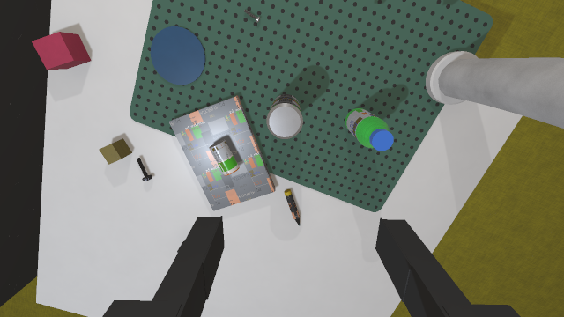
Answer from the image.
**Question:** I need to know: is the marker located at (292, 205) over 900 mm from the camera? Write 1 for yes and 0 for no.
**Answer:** 0

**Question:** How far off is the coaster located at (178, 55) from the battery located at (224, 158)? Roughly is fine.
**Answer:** about 201 mm

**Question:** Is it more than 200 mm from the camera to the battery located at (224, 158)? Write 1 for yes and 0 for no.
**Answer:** 1

